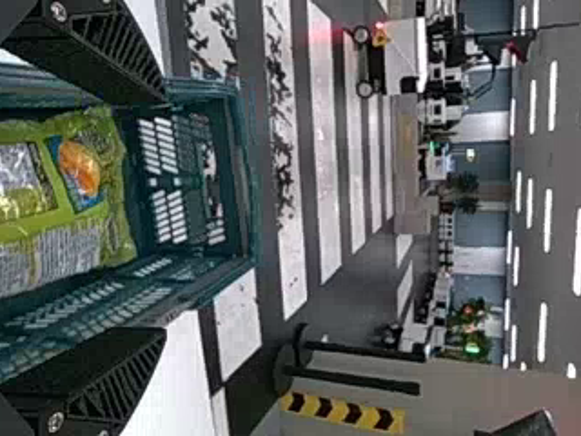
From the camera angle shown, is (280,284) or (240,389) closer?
(240,389)

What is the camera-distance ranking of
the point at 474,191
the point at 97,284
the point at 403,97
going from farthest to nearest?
the point at 474,191 → the point at 403,97 → the point at 97,284

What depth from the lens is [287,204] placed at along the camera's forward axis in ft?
8.751

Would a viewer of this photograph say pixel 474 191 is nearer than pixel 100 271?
No

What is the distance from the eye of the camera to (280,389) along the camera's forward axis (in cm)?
253.6

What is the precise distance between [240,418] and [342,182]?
231.3 cm

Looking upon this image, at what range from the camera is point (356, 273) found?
4.318m

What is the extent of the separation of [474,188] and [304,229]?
11.274m

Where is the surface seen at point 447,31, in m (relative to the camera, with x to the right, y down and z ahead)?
(3.161, -3.751, 7.676)

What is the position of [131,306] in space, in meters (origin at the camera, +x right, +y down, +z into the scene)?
(-0.142, 0.079, 0.361)

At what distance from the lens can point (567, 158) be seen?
19.837ft

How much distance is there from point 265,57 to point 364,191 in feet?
8.102

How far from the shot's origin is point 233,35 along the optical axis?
80.70 inches

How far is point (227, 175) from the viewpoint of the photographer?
449mm

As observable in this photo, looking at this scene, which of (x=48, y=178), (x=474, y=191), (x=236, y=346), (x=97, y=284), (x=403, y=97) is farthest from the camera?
(x=474, y=191)

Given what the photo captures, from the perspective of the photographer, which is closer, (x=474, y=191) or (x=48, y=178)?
(x=48, y=178)

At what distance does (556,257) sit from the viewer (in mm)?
6657

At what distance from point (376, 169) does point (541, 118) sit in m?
5.245

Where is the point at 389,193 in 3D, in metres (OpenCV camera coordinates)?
(1.537, -0.381, 6.017)

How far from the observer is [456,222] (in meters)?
12.905

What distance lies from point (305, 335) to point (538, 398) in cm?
156.7

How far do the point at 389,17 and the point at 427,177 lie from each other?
391.0 centimetres

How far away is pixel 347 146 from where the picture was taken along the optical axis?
12.972ft
